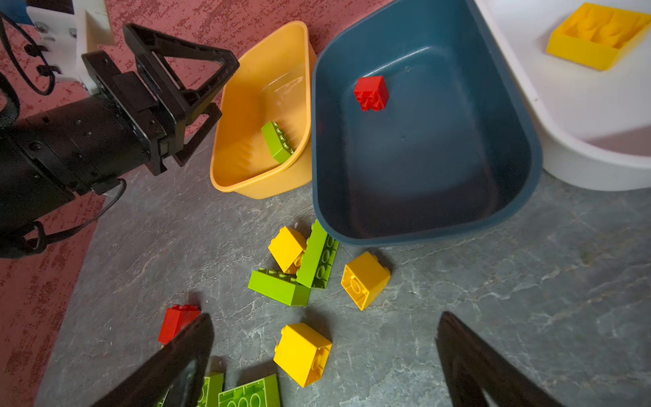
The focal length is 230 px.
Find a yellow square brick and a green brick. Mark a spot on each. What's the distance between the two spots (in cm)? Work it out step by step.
Yellow square brick: pixel (303, 348), depth ~ 20.7 cm
Green brick: pixel (276, 284), depth ~ 24.4 cm
Gap across the image ~ 5.2 cm
Depth gap = 24.4 - 20.7 = 3.7 cm
Distance = sqrt(gap across the image**2 + depth gap**2) = sqrt(5.2**2 + 3.7**2) = 6.4 cm
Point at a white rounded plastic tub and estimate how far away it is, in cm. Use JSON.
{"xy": [591, 108], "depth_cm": 18.5}
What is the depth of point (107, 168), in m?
0.173
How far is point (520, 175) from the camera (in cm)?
15.4
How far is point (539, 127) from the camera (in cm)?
15.2
